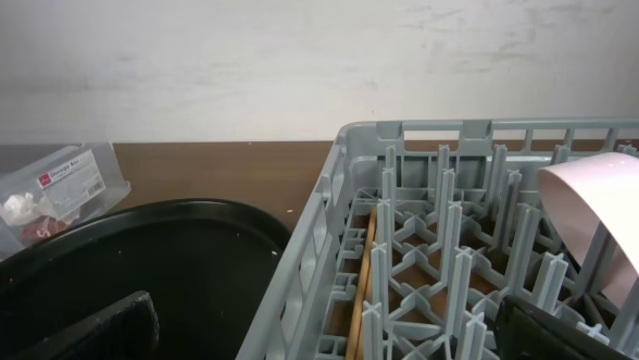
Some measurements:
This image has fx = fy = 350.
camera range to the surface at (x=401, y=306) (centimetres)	27.6
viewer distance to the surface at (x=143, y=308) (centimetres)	8.9
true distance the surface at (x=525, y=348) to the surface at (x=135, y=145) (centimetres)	79.2
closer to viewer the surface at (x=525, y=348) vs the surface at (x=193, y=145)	surface at (x=525, y=348)
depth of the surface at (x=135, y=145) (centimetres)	73.5
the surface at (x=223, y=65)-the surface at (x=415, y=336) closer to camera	surface at (x=415, y=336)
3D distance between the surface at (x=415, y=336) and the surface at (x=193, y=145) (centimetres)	57.5
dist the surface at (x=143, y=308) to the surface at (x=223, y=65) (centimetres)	59.4
